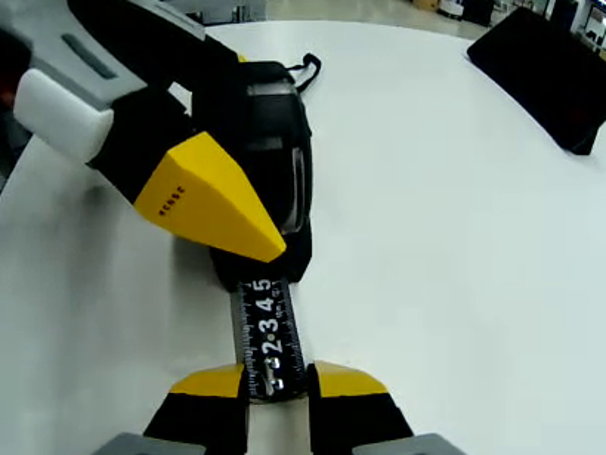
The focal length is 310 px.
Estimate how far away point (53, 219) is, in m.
0.178
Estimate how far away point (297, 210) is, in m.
0.118
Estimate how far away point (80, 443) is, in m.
0.096
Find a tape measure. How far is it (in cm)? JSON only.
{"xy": [262, 305], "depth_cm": 12.9}
